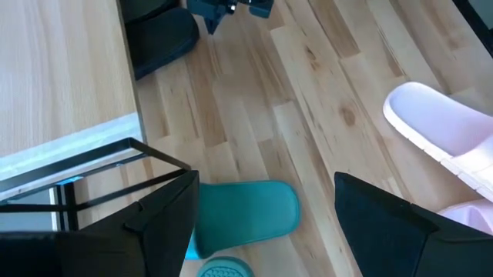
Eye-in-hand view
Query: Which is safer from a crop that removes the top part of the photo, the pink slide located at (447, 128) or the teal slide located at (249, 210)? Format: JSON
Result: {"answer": "the teal slide"}
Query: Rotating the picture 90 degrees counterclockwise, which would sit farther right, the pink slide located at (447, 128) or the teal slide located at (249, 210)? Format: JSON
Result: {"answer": "the teal slide"}
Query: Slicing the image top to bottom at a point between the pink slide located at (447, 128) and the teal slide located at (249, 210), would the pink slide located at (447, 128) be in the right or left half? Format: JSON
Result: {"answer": "right"}
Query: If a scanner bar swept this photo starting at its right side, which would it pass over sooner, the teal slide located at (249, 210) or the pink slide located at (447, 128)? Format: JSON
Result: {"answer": "the pink slide"}
